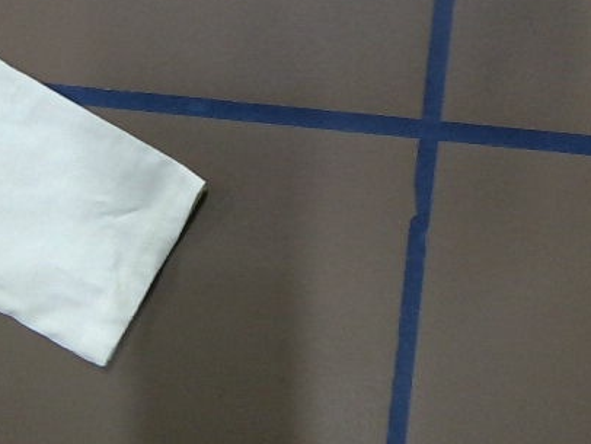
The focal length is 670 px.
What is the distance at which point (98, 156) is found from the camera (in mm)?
356

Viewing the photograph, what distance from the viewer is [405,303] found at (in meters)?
0.348

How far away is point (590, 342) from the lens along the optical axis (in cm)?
34.1

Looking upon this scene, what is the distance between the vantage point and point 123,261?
1.176 feet

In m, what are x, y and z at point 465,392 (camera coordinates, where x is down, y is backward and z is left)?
(0.087, -0.349, -0.087)

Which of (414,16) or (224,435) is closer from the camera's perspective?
(414,16)

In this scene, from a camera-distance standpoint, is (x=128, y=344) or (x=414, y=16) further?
(x=128, y=344)

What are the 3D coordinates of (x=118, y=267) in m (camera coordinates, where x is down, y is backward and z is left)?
(0.024, -0.359, 0.094)

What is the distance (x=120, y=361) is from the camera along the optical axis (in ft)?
1.205

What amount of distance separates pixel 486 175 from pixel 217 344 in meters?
0.165

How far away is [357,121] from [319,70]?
0.107 feet

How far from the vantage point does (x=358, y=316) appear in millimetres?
351

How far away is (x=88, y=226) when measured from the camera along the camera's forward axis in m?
0.360

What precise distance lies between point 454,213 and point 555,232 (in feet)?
0.165

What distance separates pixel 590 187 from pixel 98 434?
0.288 meters

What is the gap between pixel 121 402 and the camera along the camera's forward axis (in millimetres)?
369

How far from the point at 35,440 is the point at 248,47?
0.795 ft

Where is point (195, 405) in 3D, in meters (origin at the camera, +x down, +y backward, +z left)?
(0.097, -0.364, 0.053)

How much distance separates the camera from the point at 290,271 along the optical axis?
35.3 centimetres

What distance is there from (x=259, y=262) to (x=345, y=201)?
0.181 feet

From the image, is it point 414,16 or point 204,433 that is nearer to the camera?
point 414,16
